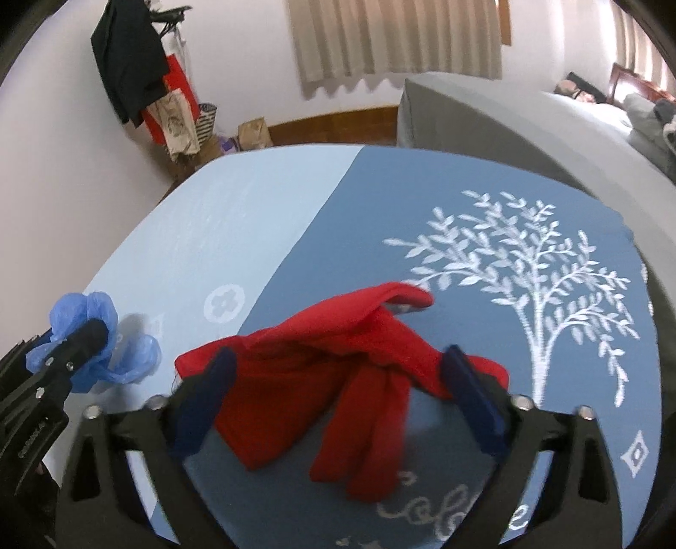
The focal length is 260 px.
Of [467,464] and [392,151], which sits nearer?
[467,464]

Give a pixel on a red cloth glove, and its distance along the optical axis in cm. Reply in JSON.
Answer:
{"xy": [340, 374], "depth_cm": 11.4}

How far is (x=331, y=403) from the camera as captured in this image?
113mm

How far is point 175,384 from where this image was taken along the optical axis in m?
0.132

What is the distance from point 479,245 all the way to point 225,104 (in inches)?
81.48

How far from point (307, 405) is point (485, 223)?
178mm

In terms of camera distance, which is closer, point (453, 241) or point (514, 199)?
point (453, 241)

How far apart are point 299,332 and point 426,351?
0.184 ft

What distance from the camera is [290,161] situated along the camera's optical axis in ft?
0.966

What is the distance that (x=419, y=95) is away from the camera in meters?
1.043

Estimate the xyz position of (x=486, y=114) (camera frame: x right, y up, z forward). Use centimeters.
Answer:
(46.1, 50.2, 60.6)

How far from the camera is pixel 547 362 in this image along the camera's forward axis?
10.3cm

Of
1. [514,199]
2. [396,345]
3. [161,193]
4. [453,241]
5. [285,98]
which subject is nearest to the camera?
[396,345]

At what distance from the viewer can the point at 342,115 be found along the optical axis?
1.686 m

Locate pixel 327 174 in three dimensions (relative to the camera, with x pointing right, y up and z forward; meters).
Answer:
(-0.011, 0.103, 0.258)

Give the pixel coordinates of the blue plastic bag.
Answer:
(96, 314)

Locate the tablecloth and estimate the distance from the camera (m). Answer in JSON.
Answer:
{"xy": [425, 190], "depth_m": 0.215}

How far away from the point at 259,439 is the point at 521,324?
15.2cm

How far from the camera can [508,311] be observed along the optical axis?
0.129 meters

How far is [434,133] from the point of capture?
39.83 inches
